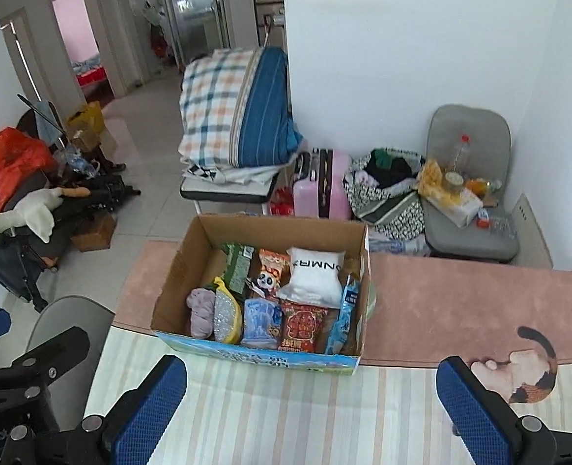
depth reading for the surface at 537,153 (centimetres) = 84
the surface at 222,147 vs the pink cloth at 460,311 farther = surface at 222,147
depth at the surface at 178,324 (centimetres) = 53
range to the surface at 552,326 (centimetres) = 45
